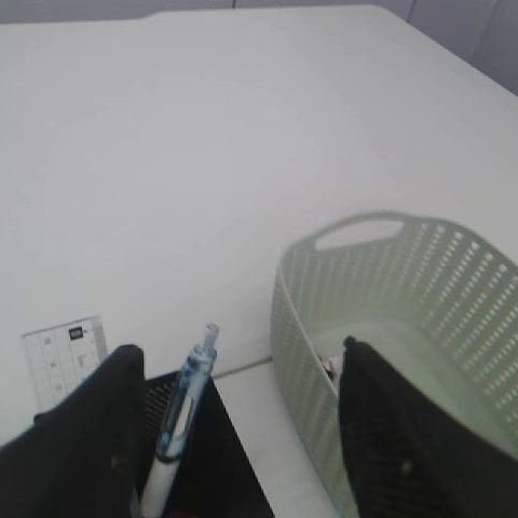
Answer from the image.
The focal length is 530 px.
In the camera picture, the jaws need to travel toward the blue pen at column 180, row 414 by going down.
In the photo, the blue pen at column 180, row 414 is found to the left of the gripper.
Only counting the approach direction, the ruler at column 67, row 357 is forward of the fingertip plane by 3 inches.
Projected onto the approach axis, the distance from the fingertips to the blue pen at column 180, row 414 comes to 3 inches.
Relative to the end effector, the ruler at column 67, row 357 falls on the left.
